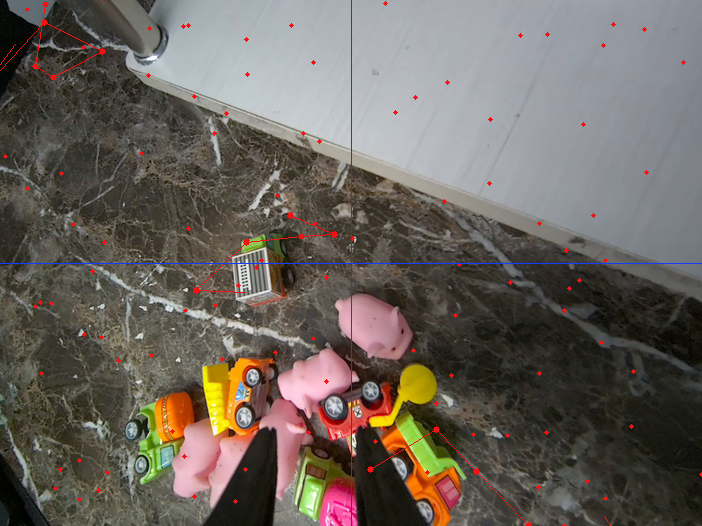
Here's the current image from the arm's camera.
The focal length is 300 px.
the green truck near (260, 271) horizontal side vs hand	left
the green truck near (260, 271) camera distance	193 millimeters
